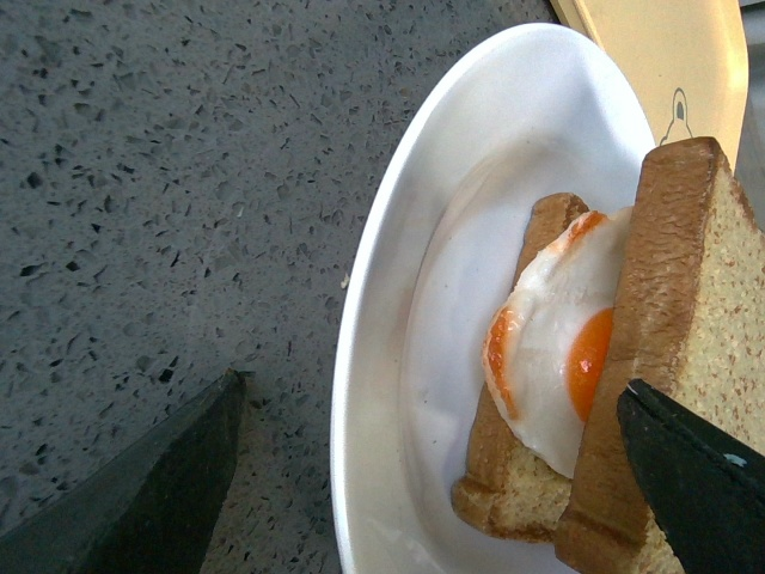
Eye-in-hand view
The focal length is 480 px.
hmm, the top slice at column 687, row 311... left of my hand or right?
Answer:
right
How far off is the fried egg at column 543, row 360 from the hand's fingertips? Use millimetres. Number only.
Answer:
53
Along the tool's pointing axis, how far past the tip is the top slice at column 687, row 311? Use millimetres. Number only.
Answer:
20
